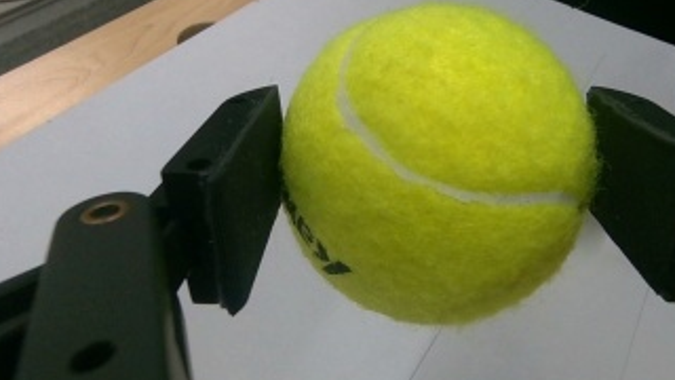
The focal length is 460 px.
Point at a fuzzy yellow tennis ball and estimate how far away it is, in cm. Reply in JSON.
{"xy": [437, 146], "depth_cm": 6.3}
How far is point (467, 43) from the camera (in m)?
0.07
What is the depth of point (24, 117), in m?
0.34
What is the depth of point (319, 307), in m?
0.25
